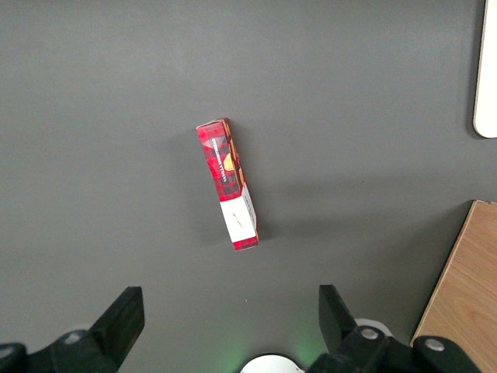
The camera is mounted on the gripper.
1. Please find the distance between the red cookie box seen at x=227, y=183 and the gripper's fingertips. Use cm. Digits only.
32.3
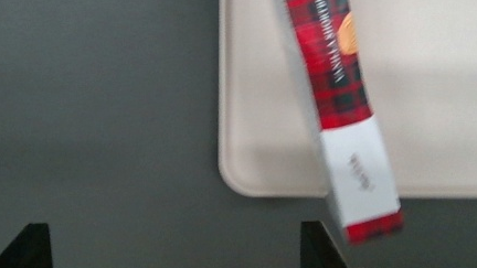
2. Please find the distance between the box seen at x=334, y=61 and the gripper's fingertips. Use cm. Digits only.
18.8
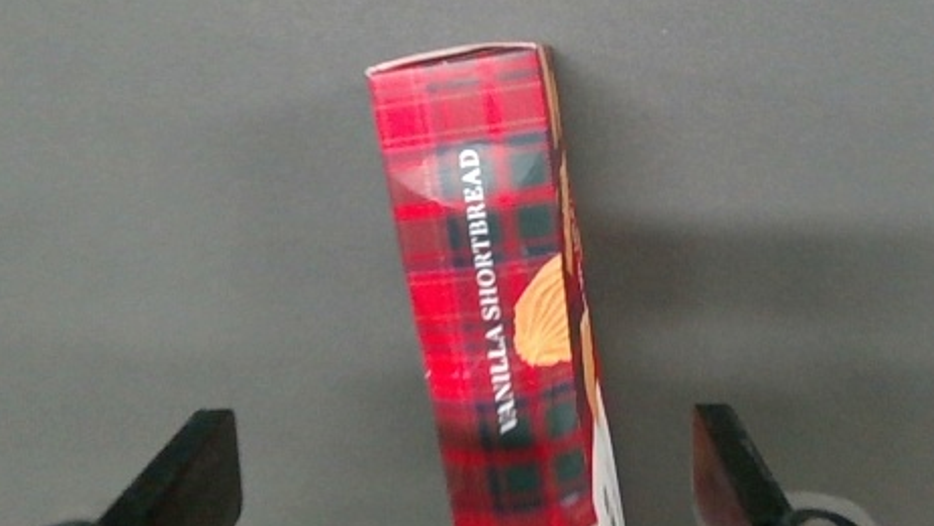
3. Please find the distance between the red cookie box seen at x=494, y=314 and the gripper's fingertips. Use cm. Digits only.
2.9
